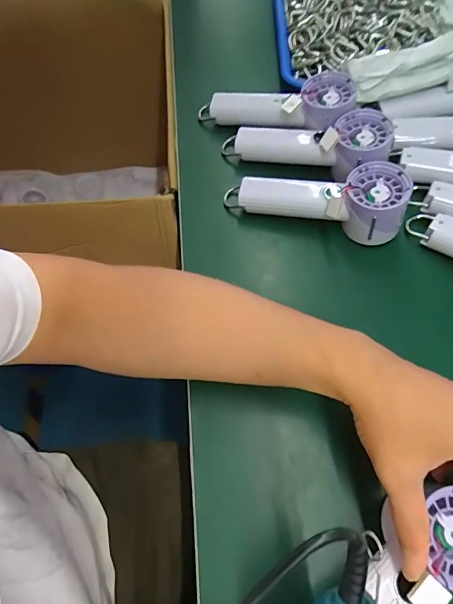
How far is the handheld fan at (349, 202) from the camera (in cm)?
42.0
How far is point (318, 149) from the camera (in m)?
0.432
